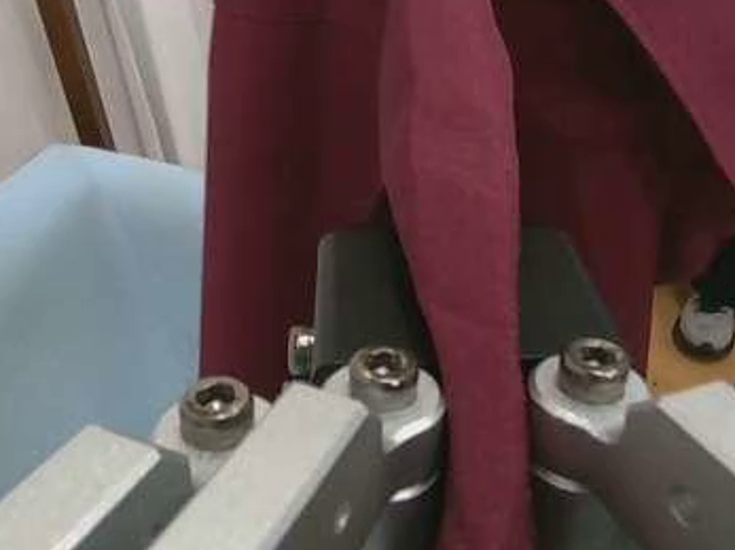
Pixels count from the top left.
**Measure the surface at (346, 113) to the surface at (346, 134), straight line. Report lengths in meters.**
Around 0.006 m, point to point.

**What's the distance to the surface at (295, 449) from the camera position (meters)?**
The depth is 0.104 m.

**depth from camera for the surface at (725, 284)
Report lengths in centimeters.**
The surface at (725, 284) sits about 184.8 cm away.

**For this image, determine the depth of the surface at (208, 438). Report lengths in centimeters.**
About 11.7 cm.

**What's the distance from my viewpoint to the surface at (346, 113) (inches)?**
I'd estimate 8.4 in.

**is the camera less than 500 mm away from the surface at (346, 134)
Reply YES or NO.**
YES

